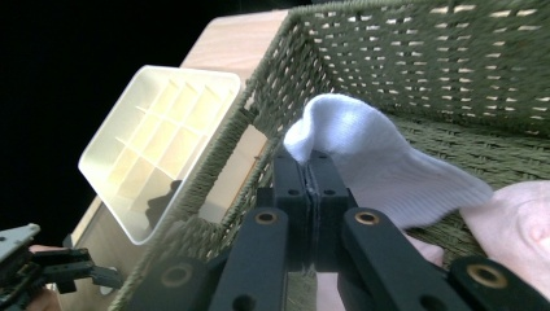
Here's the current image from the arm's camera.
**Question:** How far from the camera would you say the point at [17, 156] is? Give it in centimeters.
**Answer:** ~102.4 cm

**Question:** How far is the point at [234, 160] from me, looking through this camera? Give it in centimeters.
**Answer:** ~33.8 cm

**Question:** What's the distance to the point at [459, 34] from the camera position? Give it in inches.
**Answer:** ~6.2 in

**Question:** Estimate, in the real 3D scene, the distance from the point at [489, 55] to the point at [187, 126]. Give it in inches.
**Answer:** ~12.7 in

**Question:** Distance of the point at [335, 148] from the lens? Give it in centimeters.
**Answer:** ~11.4 cm

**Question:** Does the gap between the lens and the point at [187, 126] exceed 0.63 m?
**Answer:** no

